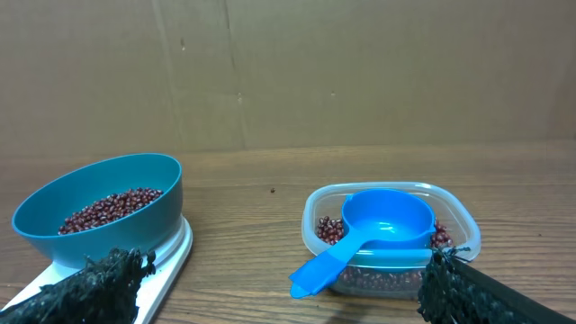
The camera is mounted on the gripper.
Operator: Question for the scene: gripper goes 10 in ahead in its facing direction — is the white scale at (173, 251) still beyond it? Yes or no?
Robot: no
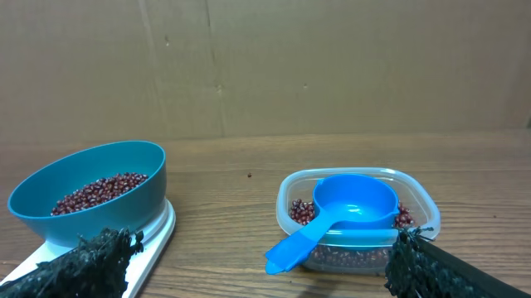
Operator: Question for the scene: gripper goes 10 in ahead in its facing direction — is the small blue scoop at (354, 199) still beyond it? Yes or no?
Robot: no
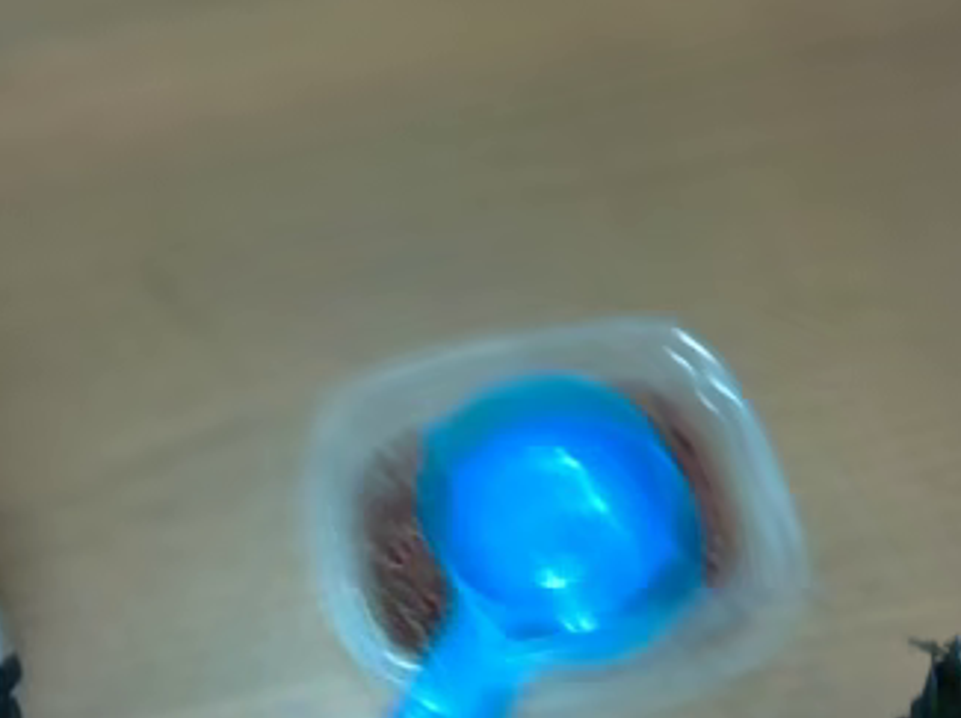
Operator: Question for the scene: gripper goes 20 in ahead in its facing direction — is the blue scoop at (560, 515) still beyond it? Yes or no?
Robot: no
